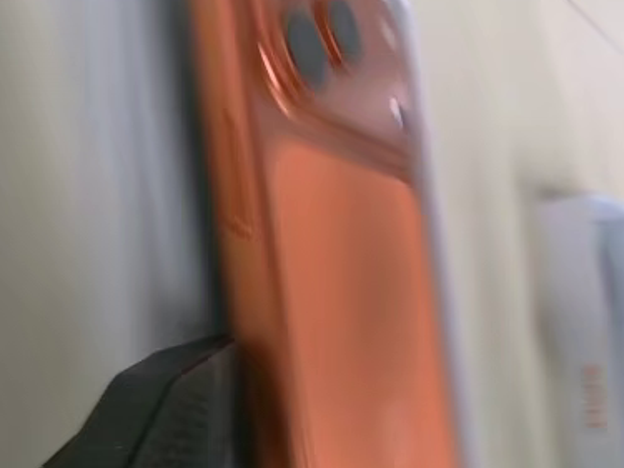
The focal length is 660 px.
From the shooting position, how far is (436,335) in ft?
0.536

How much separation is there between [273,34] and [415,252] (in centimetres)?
6.5

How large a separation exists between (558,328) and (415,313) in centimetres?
17.0

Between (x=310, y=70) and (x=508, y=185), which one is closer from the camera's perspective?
(x=310, y=70)

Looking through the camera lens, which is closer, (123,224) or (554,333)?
(123,224)

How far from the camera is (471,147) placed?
26.1 cm

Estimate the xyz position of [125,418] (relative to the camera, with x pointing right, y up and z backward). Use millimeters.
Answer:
(-19, -19, -70)

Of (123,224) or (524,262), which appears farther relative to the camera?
(524,262)

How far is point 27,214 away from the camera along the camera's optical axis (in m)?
0.111

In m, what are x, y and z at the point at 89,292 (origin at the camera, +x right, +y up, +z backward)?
(-0.036, -0.010, -0.113)

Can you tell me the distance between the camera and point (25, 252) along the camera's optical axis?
0.358 feet

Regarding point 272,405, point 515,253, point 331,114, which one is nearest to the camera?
point 272,405

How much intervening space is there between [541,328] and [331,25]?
7.63 inches

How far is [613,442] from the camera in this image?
0.288 metres

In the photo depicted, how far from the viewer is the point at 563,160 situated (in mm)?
345

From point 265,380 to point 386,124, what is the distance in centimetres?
7.8

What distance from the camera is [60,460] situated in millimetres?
65

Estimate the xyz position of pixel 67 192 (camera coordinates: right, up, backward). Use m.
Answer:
(-0.040, 0.007, -0.116)

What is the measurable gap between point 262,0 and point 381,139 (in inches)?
1.86

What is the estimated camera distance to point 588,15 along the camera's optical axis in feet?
1.477

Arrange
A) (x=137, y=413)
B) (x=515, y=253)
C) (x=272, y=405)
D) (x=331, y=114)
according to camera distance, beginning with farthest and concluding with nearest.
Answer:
1. (x=515, y=253)
2. (x=331, y=114)
3. (x=272, y=405)
4. (x=137, y=413)

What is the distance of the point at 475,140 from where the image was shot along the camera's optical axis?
0.870 ft

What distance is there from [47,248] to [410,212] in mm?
85
